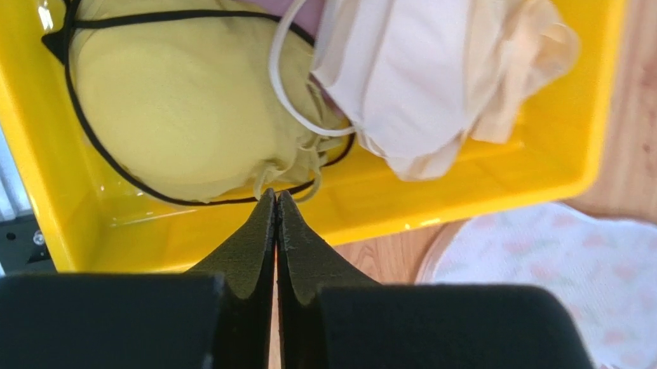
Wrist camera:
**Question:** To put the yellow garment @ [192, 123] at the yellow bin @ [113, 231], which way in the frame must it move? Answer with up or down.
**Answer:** down

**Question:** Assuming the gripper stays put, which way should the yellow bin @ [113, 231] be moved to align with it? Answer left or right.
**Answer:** right

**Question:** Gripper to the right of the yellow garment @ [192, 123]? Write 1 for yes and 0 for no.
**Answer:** 1

